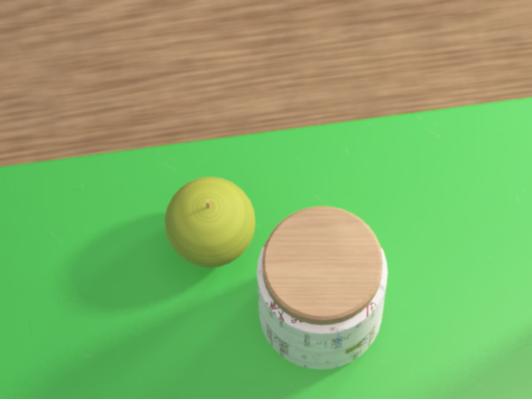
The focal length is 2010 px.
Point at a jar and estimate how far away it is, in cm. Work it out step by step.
Pixel: (321, 288)
Edges: (258, 287), (385, 287)
Apparent size = 385 − 258 = 127 px
True size ≈ 8.4 cm
Distance from the camera = focal length × true size / apparent size = 2010 × 8.4 / 127 = 132.9 cm
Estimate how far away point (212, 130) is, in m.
2.47
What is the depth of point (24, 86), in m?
2.49
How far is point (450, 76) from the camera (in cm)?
249.1
